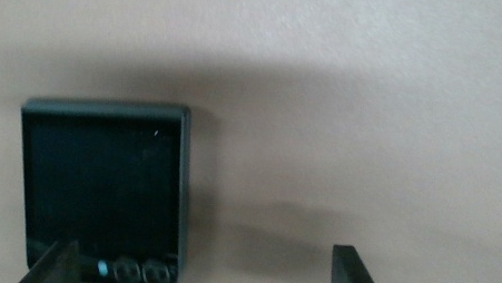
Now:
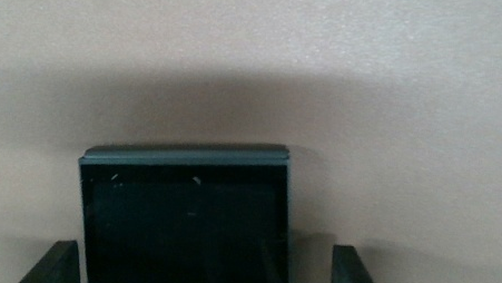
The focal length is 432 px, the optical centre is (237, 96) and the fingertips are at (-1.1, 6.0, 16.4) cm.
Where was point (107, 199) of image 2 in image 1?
[40, 139]
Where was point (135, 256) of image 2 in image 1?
[60, 184]
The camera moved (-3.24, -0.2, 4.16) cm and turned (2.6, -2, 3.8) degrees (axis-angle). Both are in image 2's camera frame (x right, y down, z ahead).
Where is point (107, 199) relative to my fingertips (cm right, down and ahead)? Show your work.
In image 1: (40, 139)
Lens distortion: small
With the camera's turn undone = (40, 139) rotated by (-2.6, 2, -3.8) degrees = (61, 170)
Shift in x = 61 − 107 = -46 px
Pixels from centre = 61 − 237 = -176 px
Depth = (focal length × move right − pixels from centre × move ahead) ÷ shift = (432 × (-3.24) − (-176) × 4.16) ÷ (-46) = (-1399.68 − (-732.16)) ÷ (-46) = -667.52 ÷ (-46) = 14.5 cm
Right of the camera = (x − centre x) × depth ÷ focal length = (107 − 237) × 14.5 ÷ 432 = -4.4 cm
Down from the camera = (y − centre y) × depth ÷ focal length = (199 − 96) × 14.5 ÷ 432 = 3.5 cm
Offset = (right, down, depth) − fingertips = (-4.4, 3.5, 14.5) − (-1.1, 6.0, 16.4) = (-3.3, -2.5, -1.9) cm
Between the fingers? no
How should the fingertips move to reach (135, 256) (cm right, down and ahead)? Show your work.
In image 1: (60, 184)
Lens distortion: small
With the camera's turn undone = (60, 184) rotated by (-2.6, 2, -3.8) degrees = (82, 214)
Shift in x = 82 − 135 = -53 px
Pixels from centre = 82 − 237 = -155 px
Depth = (focal length × move right − pixels from centre × move ahead) ÷ shift = (432 × (-3.24) − (-155) × 4.16) ÷ (-53) = (-1399.68 − (-644.8)) ÷ (-53) = -754.88 ÷ (-53) = 14.2 cm
Right of the camera = (x − centre x) × depth ÷ focal length = (135 − 237) × 14.2 ÷ 432 = -3.4 cm
Down from the camera = (y − centre y) × depth ÷ focal length = (256 − 96) × 14.2 ÷ 432 = 5.3 cm
Offset = (right, down, depth) − fingertips = (-3.4, 5.3, 14.2) − (-1.1, 6.0, 16.4) = (-2.3, -0.7, -2.2) cm
Between the fingers? maybe
